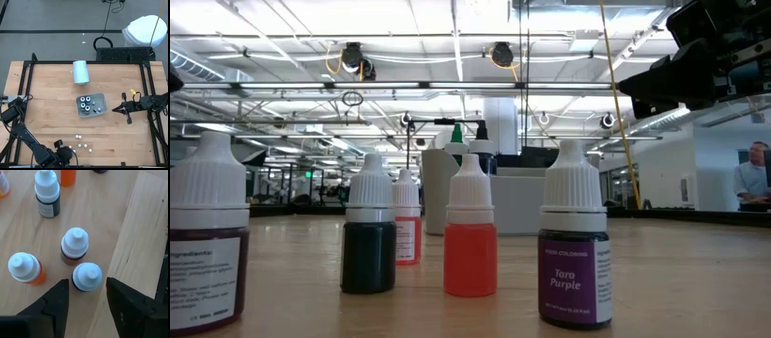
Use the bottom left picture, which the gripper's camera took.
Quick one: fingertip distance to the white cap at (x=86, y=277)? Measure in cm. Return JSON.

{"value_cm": 2.5}

